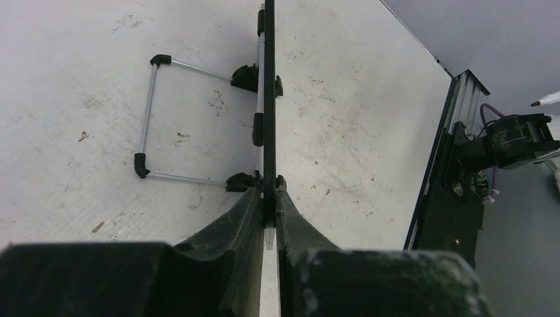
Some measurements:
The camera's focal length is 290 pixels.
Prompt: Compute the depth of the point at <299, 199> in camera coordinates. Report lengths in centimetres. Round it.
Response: 38

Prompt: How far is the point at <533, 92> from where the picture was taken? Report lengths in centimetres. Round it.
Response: 71

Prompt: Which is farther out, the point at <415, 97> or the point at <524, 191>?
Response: point at <524, 191>

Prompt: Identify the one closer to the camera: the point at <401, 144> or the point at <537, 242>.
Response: point at <401, 144>

